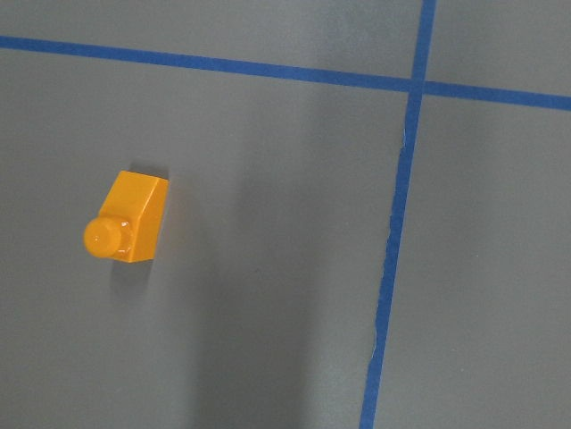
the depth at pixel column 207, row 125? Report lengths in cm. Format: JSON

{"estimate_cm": 32.1}

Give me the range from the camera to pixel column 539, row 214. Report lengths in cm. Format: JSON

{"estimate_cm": 29.5}

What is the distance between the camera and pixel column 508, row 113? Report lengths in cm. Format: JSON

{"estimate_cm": 29.9}

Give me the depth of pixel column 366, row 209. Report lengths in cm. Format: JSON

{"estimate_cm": 30.7}

